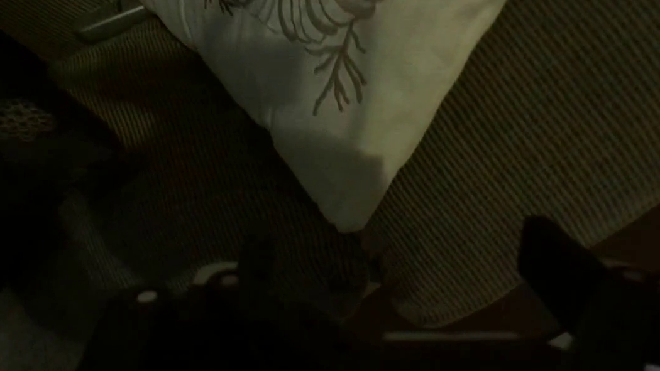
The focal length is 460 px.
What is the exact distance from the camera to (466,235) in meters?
0.369

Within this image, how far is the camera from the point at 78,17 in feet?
1.770

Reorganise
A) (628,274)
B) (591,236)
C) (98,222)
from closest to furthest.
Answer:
(628,274)
(591,236)
(98,222)

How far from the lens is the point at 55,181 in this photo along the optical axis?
380 mm

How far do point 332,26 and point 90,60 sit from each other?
0.353 m

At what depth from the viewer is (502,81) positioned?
0.344m

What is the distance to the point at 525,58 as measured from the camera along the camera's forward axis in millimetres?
336

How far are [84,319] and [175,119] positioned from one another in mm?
216

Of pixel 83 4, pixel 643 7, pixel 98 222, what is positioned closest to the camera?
pixel 643 7

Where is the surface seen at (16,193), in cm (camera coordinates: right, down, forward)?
(-26.1, 0.7, 37.4)

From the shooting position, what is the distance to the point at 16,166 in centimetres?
36.4

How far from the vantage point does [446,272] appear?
384mm

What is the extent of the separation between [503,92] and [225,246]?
248 millimetres

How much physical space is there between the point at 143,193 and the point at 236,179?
0.101 m

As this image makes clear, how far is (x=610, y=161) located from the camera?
0.328 metres

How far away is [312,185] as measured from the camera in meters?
0.359

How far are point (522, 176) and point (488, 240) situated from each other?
5.7 cm

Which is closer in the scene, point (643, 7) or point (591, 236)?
point (643, 7)

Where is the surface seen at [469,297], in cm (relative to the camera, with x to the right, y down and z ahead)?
(11.7, 9.4, 39.3)

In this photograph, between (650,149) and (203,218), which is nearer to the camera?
(650,149)

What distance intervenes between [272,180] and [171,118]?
13.7 cm

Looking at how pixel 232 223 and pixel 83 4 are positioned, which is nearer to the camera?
pixel 232 223

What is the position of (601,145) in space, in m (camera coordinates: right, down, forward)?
(0.188, -0.028, 0.327)
